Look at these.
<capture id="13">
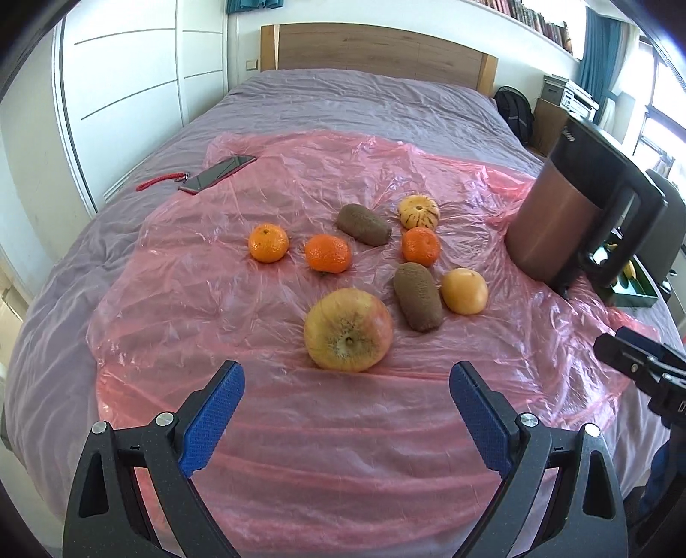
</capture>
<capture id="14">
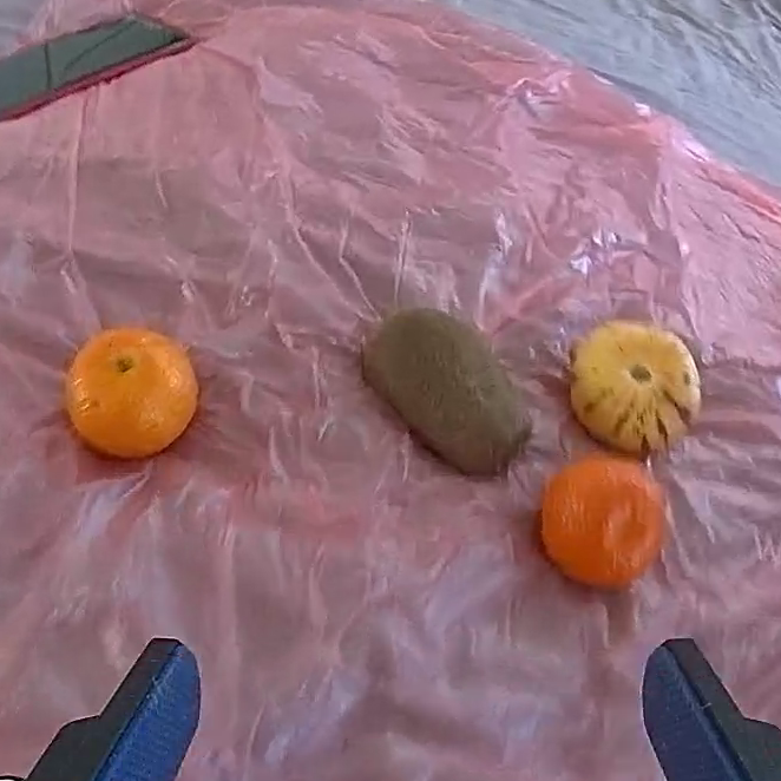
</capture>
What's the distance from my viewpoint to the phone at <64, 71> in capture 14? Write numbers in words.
Thirty-five centimetres.
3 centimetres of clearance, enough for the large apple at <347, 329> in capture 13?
No.
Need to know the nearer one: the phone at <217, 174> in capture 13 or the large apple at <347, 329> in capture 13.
The large apple.
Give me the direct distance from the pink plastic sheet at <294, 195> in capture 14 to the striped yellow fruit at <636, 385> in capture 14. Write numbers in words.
Seventeen centimetres.
